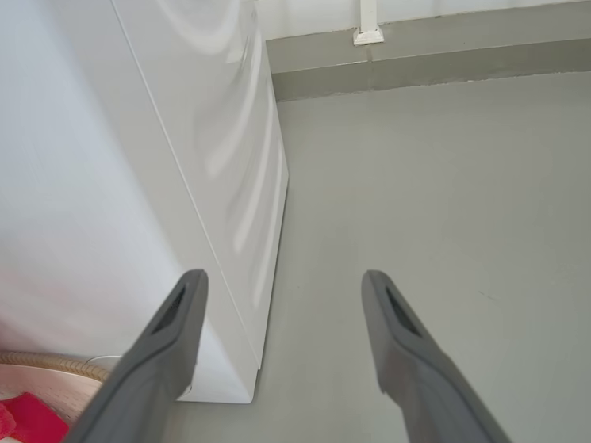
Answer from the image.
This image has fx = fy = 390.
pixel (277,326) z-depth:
517mm
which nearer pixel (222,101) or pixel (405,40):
pixel (222,101)
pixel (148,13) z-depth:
234mm
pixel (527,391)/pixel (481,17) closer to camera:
pixel (527,391)
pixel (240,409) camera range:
437mm
